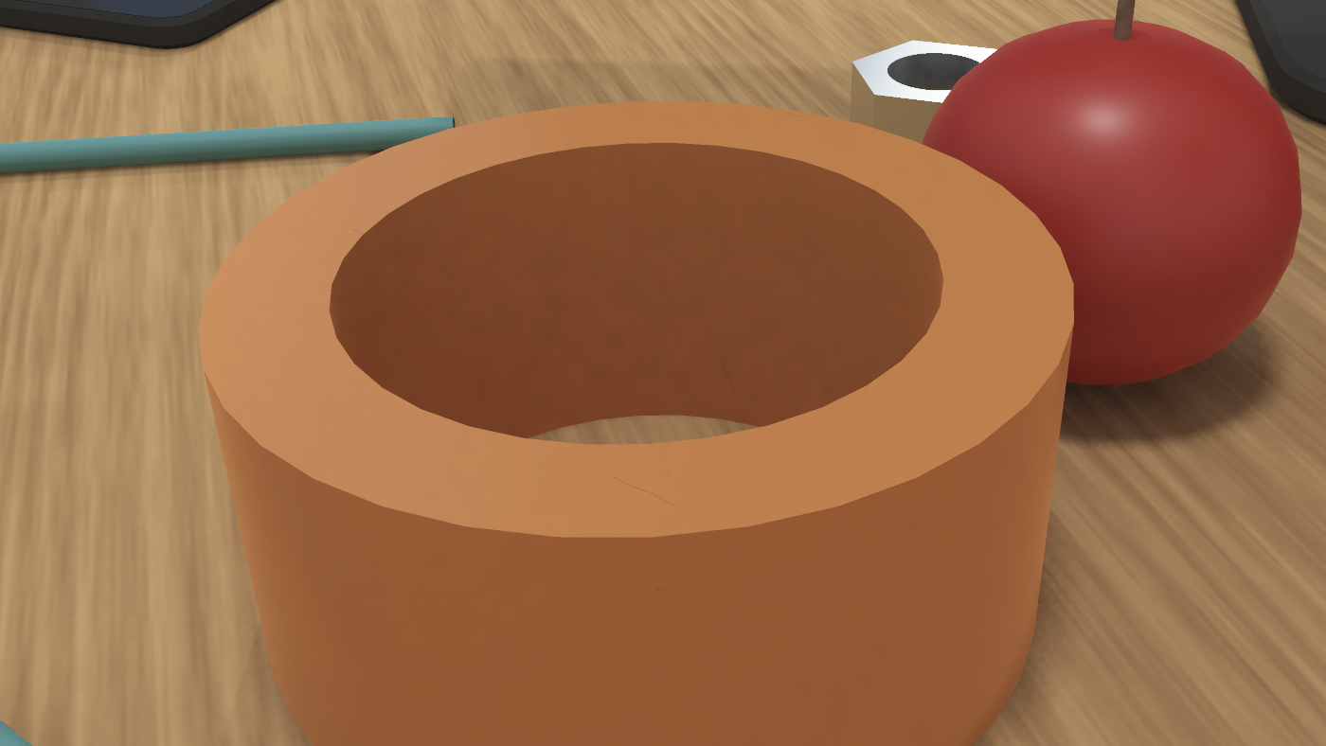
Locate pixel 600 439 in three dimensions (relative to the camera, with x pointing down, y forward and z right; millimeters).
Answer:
(11, 247, -10)

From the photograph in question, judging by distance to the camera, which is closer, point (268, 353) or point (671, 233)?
point (268, 353)

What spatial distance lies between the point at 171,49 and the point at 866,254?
249 mm

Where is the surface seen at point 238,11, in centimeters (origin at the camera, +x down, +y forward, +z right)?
(-9.6, 41.4, -11.3)

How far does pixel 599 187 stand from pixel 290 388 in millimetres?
71

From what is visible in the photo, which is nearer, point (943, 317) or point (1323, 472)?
point (943, 317)

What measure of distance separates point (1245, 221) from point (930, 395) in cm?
8.2

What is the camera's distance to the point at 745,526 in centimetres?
15.1

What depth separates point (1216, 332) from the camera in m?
0.234

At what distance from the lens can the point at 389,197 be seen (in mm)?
214

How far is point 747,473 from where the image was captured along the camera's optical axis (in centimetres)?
15.8

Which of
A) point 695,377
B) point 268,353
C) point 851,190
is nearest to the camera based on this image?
point 268,353

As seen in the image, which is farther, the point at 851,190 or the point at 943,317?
the point at 851,190

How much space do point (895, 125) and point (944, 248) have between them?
0.128 metres

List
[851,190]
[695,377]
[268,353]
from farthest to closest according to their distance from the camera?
[695,377], [851,190], [268,353]

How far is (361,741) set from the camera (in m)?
0.181

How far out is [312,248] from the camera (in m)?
0.202

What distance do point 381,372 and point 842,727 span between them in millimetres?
84

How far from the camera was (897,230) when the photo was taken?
20.9 centimetres

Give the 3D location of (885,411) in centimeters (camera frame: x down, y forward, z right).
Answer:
(0.4, 16.7, 2.4)

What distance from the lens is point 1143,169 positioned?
0.723ft

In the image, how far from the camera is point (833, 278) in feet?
0.739

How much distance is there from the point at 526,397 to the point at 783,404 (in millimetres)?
40
